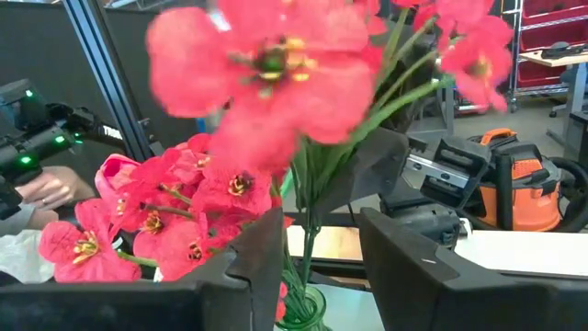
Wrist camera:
**Question:** Which of the point at (369,300) and the point at (534,110) is the camera farther from?
**Answer:** The point at (534,110).

**Question:** Who's farther from the camera here, the point at (548,170) or the point at (411,196)?
**Answer:** The point at (548,170).

**Question:** How far into the scene is the point at (321,191), counting from the camera, in cm? Say it as you would aloud.
**Answer:** Twenty centimetres.

**Question:** Tell me how far into the scene the point at (260,226) sits, measured from the camera. (in cm) Say it as you would aloud.
**Answer:** Nine centimetres.

**Question:** Along the viewing direction, how far away is the point at (390,191), in cm? Say it as you would aloud.
**Answer:** Twenty-four centimetres.

**Question:** What is the true 3D distance from the point at (260,226) to the point at (321,191), in cm? Say it as you would aloud.
**Answer:** Twelve centimetres.

**Question:** Estimate the true distance between the point at (369,300) and the point at (411,196). (in cm) Say it as you would aloud.
**Answer:** Fifteen centimetres.

